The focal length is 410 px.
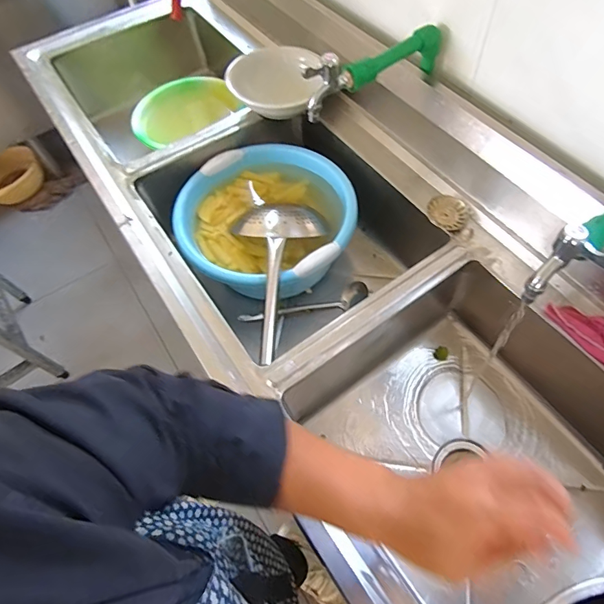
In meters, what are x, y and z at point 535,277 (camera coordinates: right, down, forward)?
(0.258, -0.027, 0.438)

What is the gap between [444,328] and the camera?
2.604 feet

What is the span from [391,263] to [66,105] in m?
0.797

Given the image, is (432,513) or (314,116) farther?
(314,116)

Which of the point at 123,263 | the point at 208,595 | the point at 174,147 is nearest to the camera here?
the point at 208,595

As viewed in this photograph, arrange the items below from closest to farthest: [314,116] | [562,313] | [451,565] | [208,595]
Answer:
[208,595] → [451,565] → [562,313] → [314,116]

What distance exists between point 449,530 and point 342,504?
0.082 m

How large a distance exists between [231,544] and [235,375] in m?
0.219

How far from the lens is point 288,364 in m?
0.608

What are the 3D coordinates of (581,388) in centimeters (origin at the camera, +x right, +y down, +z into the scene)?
(54.1, 16.7, 75.8)

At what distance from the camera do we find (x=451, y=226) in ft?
2.273

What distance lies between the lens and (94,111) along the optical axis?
116.8 cm

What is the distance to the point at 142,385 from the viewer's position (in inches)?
12.85

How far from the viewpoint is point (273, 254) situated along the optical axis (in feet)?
2.413

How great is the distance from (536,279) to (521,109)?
1.123 feet

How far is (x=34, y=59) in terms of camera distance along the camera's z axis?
1.070m

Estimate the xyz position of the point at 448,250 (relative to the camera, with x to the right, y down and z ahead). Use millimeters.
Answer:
(246, -85, 673)

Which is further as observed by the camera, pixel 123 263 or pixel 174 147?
pixel 123 263

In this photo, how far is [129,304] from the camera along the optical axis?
5.781ft

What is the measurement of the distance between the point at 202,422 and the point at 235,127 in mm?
731

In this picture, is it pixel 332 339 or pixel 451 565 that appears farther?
pixel 332 339

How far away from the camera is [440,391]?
2.468 feet

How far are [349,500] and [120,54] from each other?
1.241m
